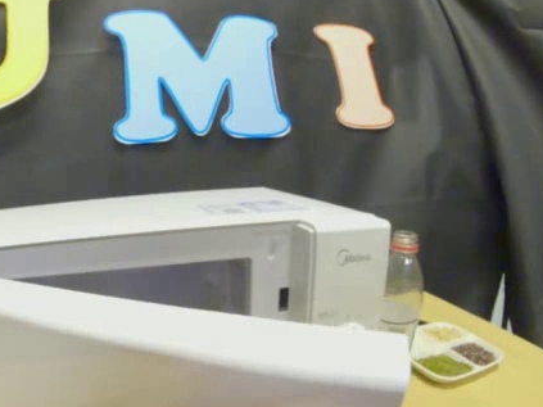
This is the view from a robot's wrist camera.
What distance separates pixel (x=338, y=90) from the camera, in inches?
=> 37.1 in
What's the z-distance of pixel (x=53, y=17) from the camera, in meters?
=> 0.658 m
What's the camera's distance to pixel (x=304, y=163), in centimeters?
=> 89.8 cm
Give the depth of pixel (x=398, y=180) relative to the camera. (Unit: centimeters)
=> 98.6 cm
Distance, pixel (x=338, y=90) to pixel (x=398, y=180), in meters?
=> 0.277 m
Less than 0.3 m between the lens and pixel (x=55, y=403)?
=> Yes
